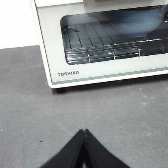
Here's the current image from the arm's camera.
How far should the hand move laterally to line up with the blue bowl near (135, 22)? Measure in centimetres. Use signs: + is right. +9.0
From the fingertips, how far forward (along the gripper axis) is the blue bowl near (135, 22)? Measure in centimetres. 24.5
